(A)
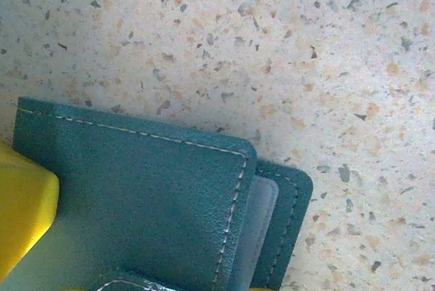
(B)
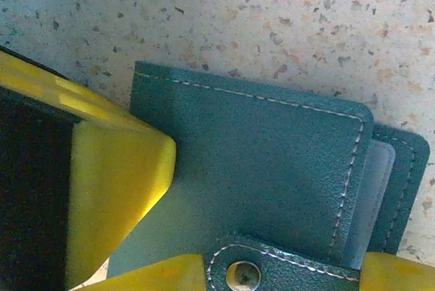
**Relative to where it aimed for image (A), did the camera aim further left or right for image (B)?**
left

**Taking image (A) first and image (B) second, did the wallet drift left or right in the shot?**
right

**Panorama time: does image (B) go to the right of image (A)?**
no

